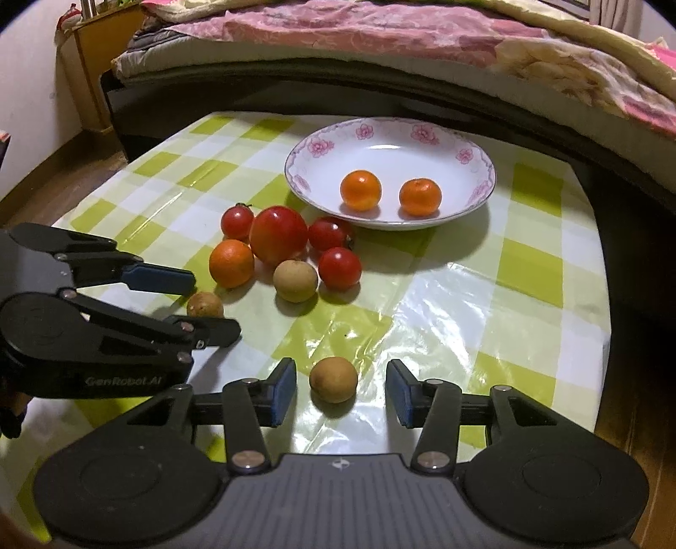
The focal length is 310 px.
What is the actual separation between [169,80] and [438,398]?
0.698m

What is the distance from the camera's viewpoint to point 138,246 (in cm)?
24.9

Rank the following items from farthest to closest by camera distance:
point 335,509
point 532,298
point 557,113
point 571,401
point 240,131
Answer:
point 240,131, point 557,113, point 532,298, point 571,401, point 335,509

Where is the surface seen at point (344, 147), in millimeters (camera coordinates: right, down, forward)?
(5, -149, 298)

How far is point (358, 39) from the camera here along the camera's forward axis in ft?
0.819

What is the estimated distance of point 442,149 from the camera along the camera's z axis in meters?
0.282

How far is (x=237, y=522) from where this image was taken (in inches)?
1.53

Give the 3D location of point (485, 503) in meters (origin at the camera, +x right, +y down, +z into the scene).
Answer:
(0.025, 0.036, 0.041)

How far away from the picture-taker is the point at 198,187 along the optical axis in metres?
0.297

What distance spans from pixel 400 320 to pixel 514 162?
223mm

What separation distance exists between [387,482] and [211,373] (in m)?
0.153

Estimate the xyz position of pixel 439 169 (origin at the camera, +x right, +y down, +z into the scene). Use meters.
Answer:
(0.095, -0.117, 0.274)

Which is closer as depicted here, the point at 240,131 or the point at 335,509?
the point at 335,509

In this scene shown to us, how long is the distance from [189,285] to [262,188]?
0.427ft

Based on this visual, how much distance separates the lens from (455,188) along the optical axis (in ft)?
0.829

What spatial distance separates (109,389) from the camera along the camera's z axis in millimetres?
92

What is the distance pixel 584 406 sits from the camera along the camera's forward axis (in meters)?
0.139

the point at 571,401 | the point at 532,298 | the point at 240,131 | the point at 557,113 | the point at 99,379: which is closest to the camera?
the point at 99,379

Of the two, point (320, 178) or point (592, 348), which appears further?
point (320, 178)

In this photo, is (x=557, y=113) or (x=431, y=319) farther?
(x=557, y=113)

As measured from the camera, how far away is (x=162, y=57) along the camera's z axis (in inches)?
16.65

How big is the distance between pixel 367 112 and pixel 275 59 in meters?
0.168

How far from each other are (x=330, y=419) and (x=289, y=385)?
4.9cm
